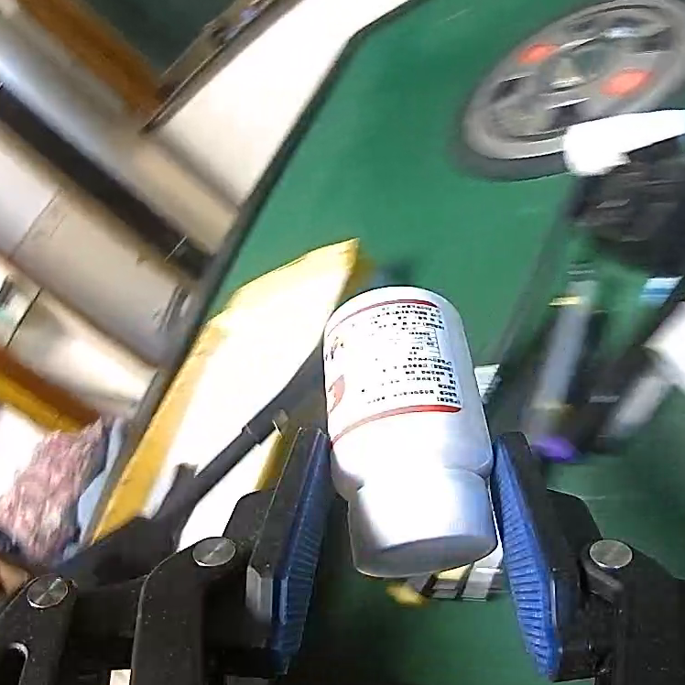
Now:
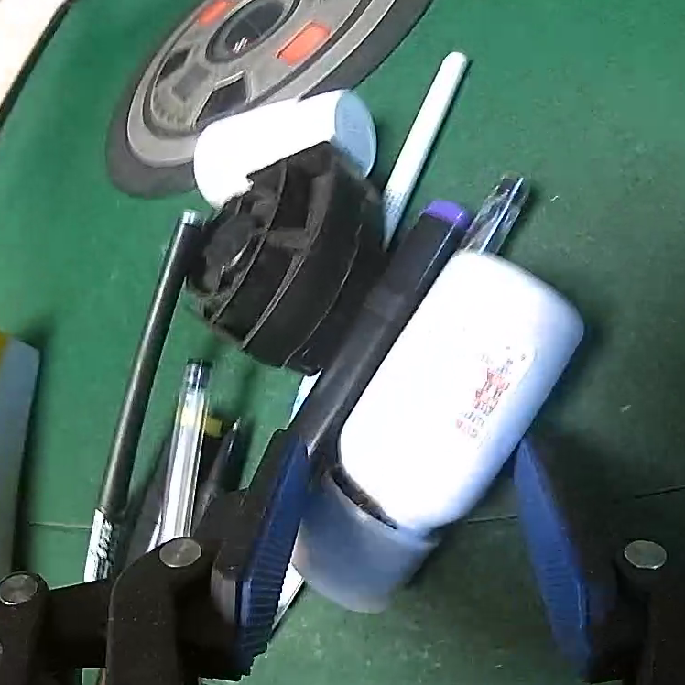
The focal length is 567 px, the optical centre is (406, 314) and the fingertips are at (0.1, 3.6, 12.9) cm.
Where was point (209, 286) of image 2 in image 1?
[594, 217]
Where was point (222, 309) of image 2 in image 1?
[606, 230]
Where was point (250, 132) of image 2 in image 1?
[611, 130]
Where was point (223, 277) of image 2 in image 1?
[606, 211]
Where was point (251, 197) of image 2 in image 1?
[628, 166]
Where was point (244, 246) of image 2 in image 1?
[624, 194]
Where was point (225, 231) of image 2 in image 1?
[608, 185]
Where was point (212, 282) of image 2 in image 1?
[596, 215]
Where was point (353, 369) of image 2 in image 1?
out of view
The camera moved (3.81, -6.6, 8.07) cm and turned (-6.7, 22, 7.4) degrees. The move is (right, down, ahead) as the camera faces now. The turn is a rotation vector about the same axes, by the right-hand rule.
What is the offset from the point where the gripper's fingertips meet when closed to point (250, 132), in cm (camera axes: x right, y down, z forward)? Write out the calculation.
In image 1: (611, 130)
Lens distortion: too large to triangulate
Depth by eye ≈ 17.4 cm
Right of the camera ≈ -5.1 cm
Down from the camera ≈ -6.0 cm
Offset = (right, down, depth) - fingertips = (-5.1, -6.0, 17.4) - (0.1, 3.6, 12.9) = (-5.2, -9.6, 4.5) cm
If I closed now, would that point be between the fingertips? no
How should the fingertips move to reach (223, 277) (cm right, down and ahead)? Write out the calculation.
In image 1: (606, 211)
Lens distortion: too large to triangulate
Depth by eye ≈ 15.5 cm
Right of the camera ≈ -5.2 cm
Down from the camera ≈ -1.1 cm
Offset = (right, down, depth) - fingertips = (-5.2, -1.1, 15.5) - (0.1, 3.6, 12.9) = (-5.3, -4.7, 2.6) cm
If I closed now, would that point be between the fingertips? no
